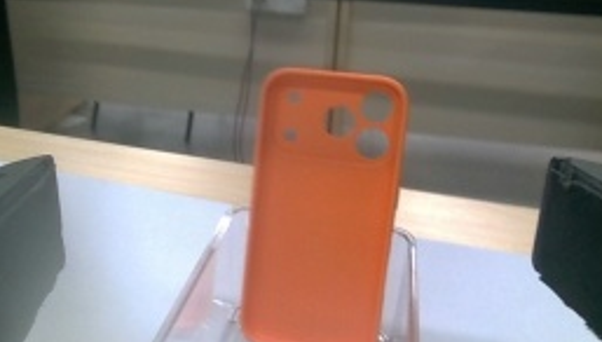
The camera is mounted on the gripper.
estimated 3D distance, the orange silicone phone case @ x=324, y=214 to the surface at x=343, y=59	1.254 m
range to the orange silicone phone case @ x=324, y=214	0.276 m
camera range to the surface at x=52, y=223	0.086 m
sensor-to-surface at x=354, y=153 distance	0.269 m
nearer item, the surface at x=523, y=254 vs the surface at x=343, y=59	the surface at x=523, y=254
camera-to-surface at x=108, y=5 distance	1.490 m
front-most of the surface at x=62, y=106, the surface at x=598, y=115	the surface at x=598, y=115
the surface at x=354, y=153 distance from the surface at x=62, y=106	2.114 m
